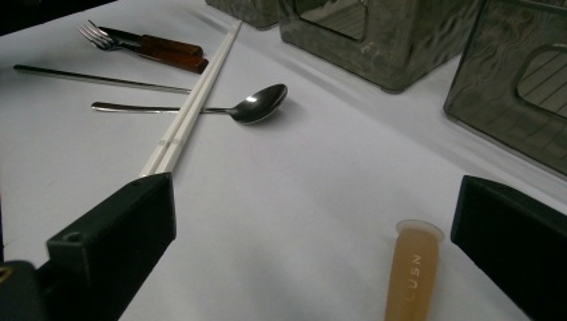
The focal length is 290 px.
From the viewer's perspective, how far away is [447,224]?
0.145 m

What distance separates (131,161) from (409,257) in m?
0.189

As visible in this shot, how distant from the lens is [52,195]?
197 mm

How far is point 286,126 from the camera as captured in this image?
0.695 feet

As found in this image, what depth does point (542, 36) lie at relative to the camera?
133mm

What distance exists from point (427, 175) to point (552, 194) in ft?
0.195

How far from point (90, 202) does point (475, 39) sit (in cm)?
25.1

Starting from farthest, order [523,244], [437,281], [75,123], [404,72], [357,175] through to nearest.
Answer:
1. [75,123]
2. [404,72]
3. [357,175]
4. [437,281]
5. [523,244]

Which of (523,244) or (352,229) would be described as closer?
(523,244)

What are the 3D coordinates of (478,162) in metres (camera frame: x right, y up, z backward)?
(0.113, -0.001, -0.167)

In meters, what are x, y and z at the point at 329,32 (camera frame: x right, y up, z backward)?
(0.038, 0.105, -0.238)

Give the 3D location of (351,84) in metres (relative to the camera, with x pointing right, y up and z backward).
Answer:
(0.055, 0.061, -0.235)

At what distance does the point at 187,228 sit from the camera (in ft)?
0.541

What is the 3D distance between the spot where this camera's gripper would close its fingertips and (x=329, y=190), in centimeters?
6.0

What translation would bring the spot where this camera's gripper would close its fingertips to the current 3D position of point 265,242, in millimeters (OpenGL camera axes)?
(-18, -37, -40)

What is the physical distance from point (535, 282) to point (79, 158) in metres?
0.263

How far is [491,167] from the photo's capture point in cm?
16.4

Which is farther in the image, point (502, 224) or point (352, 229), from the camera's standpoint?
point (352, 229)

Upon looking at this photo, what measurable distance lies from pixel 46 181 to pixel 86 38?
0.883 feet

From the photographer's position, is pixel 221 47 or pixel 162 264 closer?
pixel 162 264

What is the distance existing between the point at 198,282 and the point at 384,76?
186 millimetres

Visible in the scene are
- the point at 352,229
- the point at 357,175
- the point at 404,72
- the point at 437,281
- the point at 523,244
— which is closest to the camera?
the point at 523,244

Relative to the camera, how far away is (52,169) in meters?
0.216

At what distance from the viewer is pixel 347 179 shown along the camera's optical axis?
0.172 meters

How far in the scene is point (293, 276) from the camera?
13.9 centimetres

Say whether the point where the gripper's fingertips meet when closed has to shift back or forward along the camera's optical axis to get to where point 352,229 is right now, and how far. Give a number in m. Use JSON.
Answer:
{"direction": "forward", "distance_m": 0.038}

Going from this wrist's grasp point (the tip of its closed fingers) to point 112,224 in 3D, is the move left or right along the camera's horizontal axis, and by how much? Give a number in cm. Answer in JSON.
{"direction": "left", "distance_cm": 4.5}
